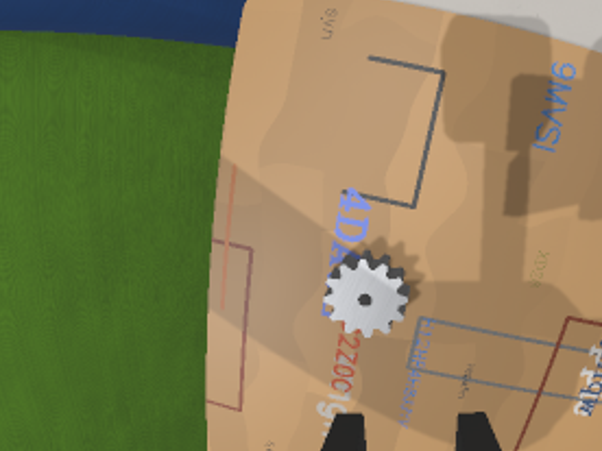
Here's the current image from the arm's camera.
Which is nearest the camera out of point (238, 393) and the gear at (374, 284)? The gear at (374, 284), I think.
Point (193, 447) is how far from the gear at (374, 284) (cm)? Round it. I get 65 cm.
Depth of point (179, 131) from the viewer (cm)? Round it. Roughly 61 cm from the viewpoint.
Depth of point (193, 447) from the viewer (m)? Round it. Point (193, 447) sits about 0.72 m away.
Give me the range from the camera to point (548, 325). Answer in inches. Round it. 7 in or so.
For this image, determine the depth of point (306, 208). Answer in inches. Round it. About 8 in from the camera.
